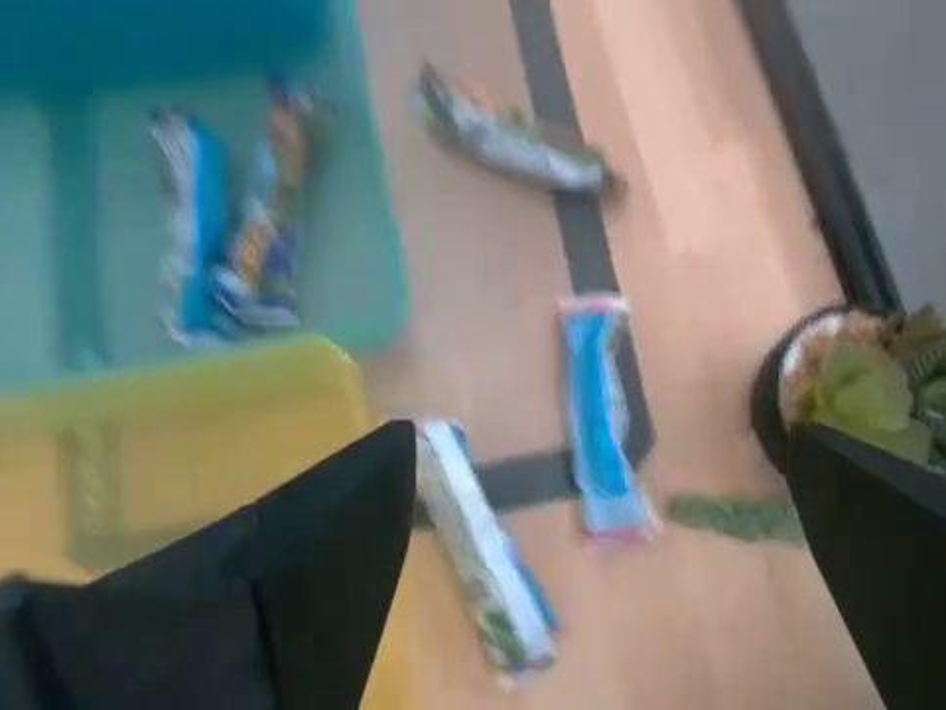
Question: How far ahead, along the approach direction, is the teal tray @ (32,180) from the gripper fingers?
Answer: 252 mm

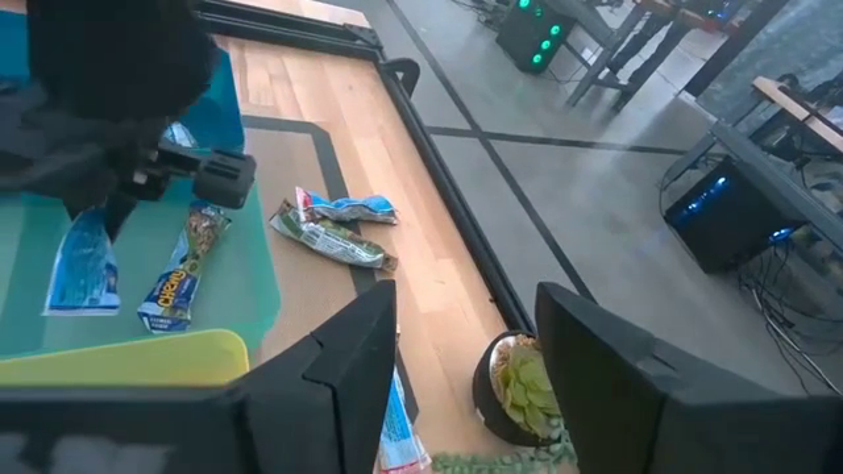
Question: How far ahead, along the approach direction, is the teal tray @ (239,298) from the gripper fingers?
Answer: 238 mm

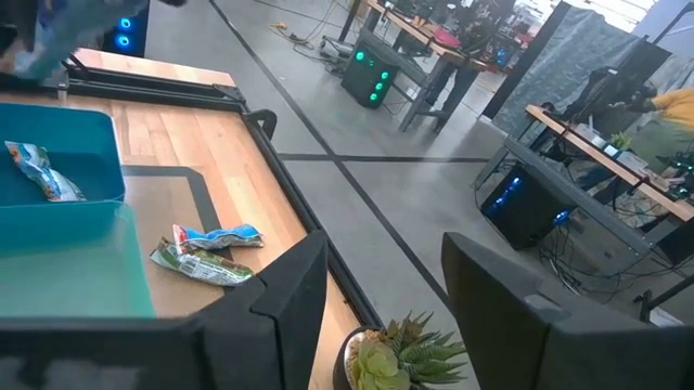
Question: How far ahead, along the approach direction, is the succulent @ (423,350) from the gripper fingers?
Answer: 194 mm

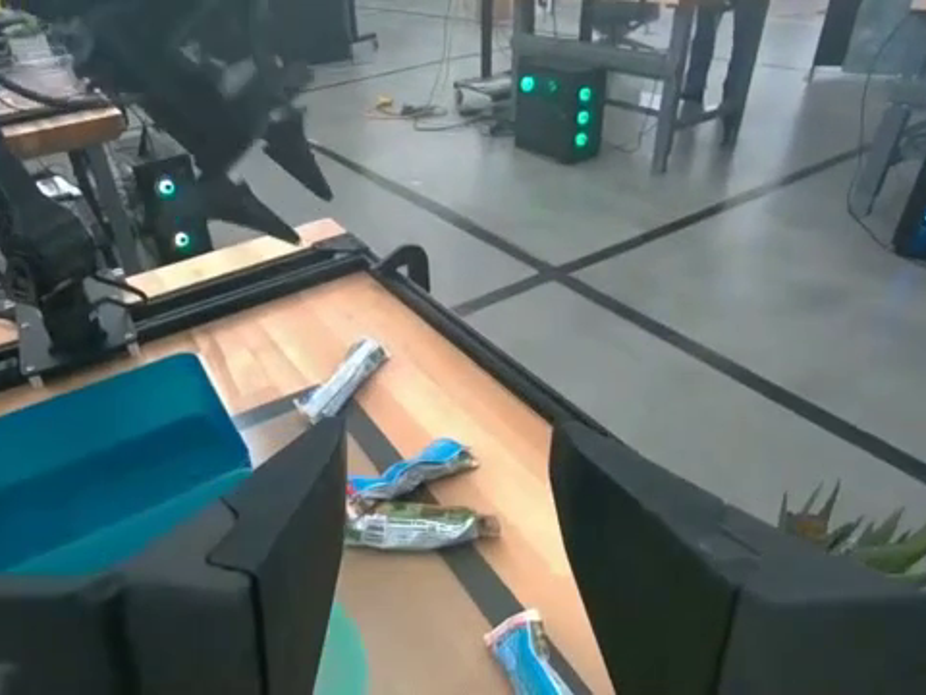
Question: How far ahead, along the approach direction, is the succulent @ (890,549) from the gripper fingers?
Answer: 167 mm

